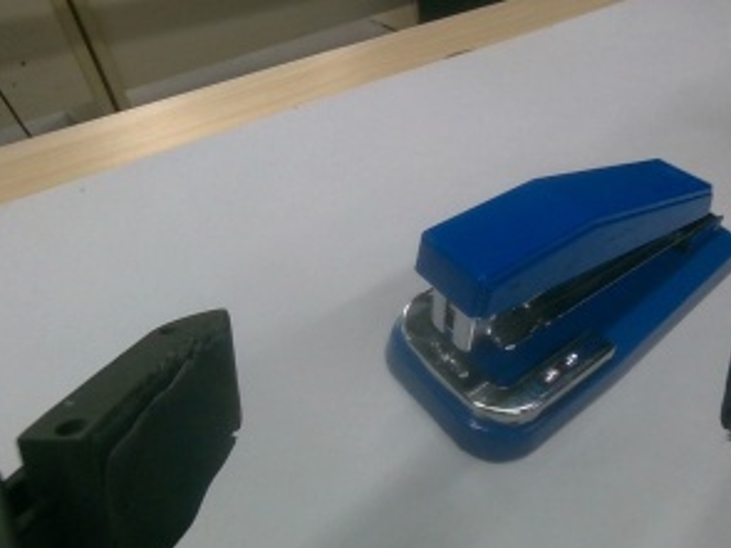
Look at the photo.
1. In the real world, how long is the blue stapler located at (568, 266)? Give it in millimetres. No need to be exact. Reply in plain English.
It's about 113 millimeters long.
